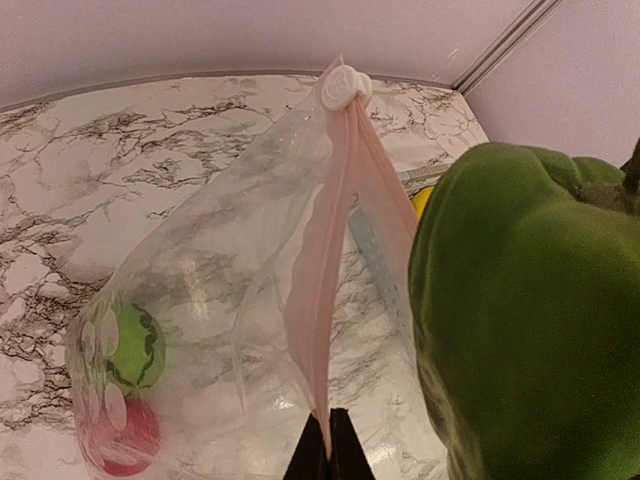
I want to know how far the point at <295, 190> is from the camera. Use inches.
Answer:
16
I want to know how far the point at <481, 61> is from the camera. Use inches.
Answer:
25
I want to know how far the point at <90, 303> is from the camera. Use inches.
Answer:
11
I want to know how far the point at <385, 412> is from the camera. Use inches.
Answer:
14
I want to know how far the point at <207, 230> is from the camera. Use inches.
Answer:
14
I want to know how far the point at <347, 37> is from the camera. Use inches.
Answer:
19
